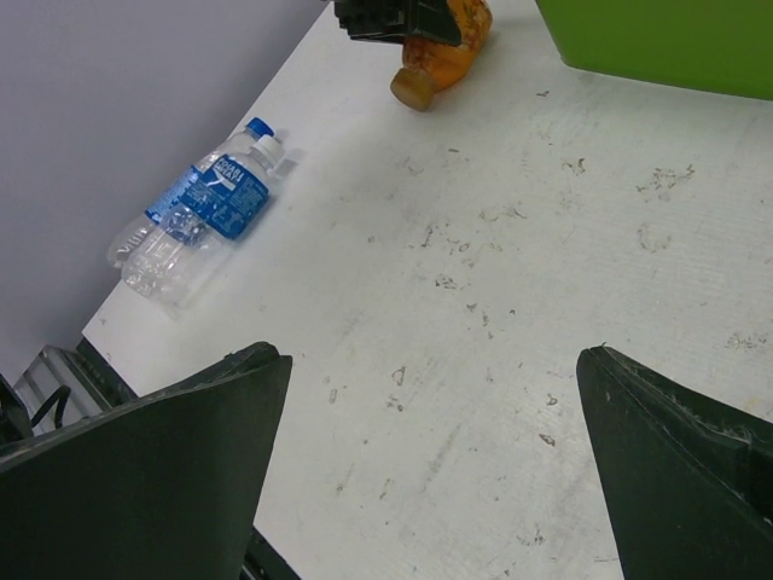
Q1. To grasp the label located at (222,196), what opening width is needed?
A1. 6.7 centimetres

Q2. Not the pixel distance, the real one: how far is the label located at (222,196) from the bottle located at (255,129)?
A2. 11.2 centimetres

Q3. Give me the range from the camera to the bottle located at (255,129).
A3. 61.0 centimetres

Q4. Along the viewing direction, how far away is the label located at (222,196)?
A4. 54.3 centimetres

